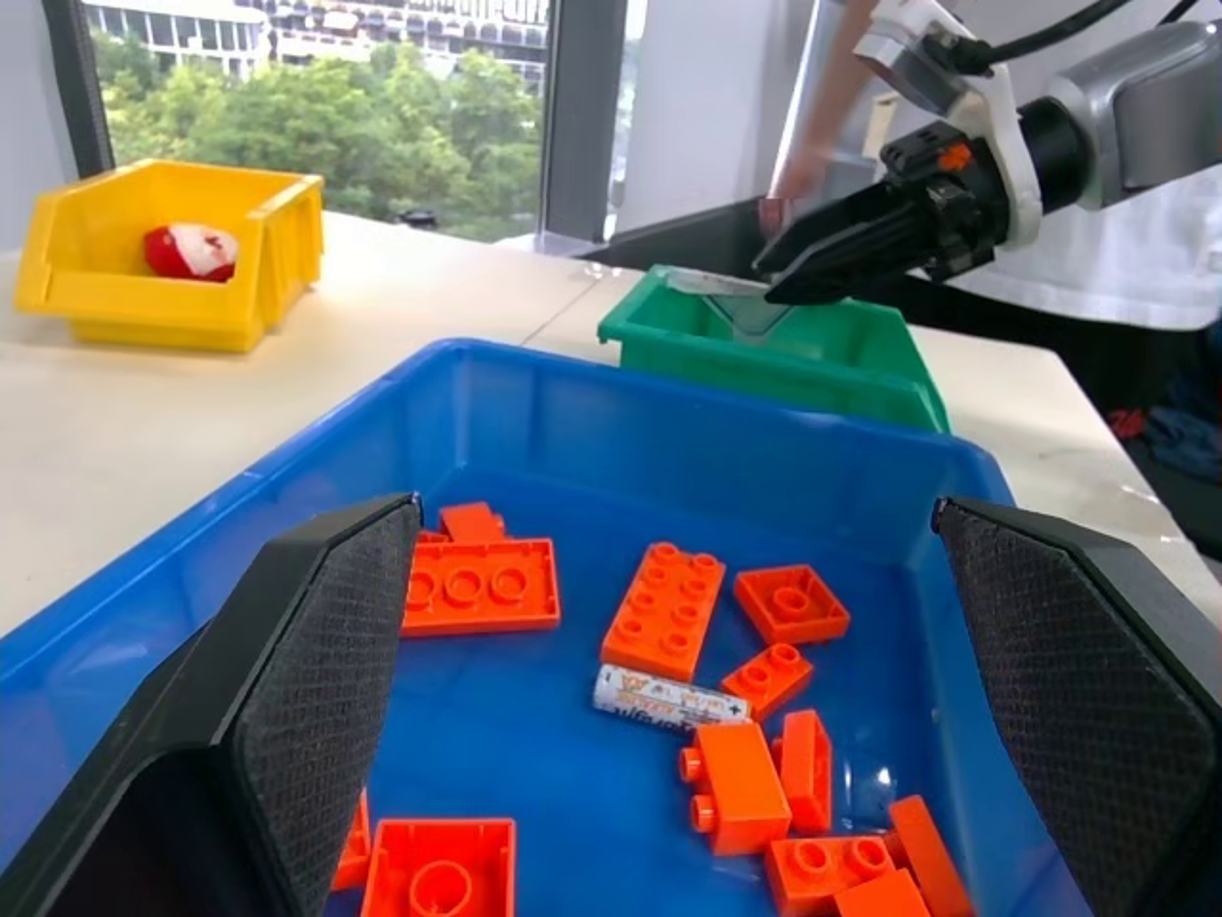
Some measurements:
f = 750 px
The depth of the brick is 26 cm.
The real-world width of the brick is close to 3 cm.
